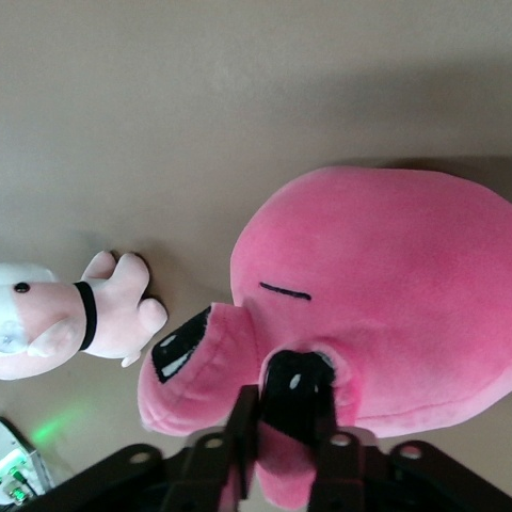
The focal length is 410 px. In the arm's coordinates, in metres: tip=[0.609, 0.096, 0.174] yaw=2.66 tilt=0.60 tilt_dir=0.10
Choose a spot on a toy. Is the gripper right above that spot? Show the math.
Toy: pixel (417, 288)
Spot straight below the gripper: (415, 250)
Error right in the picture ≈ 0.032 m
Error up in the picture ≈ 0.035 m (measured parallel to the ground, though from here the point appears below the landing spot)
Picture right, in the arm's axes = (cos(yaw), sin(yaw)) = (cos(2.66), sin(2.66)) = (-0.886, 0.463)
Picture up, in the arm's axes = (-sin(yaw), cos(yaw)) = (-0.463, -0.886)
Move = error right · picture right + error up · picture up = 0.032 · (-0.886, 0.463) + 0.035 · (-0.463, -0.886) = (-0.045, -0.016) m
Target = tip + move = (0.609, 0.096) + (-0.045, -0.016) = (0.564, 0.080) m
Distance to move = √((-0.045)² + (-0.016)²) = 0.048 m
Lined up (within 0.02 m)? 0.048 ≥ 0.02, so no
